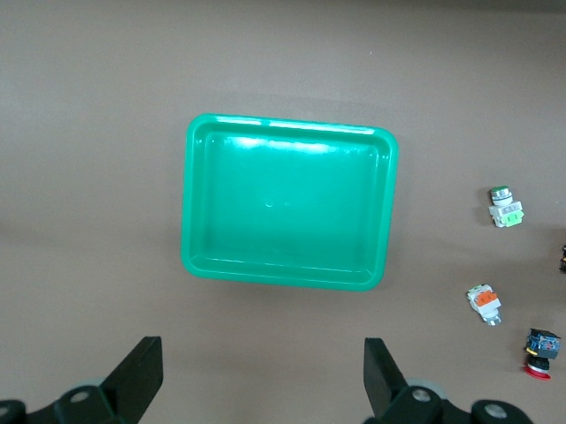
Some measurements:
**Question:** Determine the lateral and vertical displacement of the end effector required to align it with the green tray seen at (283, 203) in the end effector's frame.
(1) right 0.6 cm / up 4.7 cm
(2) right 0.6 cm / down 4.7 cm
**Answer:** 1

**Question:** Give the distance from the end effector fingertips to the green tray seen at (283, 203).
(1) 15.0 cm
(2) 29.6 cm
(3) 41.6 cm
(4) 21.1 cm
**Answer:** 3

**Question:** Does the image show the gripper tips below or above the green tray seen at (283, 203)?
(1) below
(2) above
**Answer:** 1

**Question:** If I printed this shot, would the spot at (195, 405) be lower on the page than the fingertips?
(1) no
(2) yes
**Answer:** 2

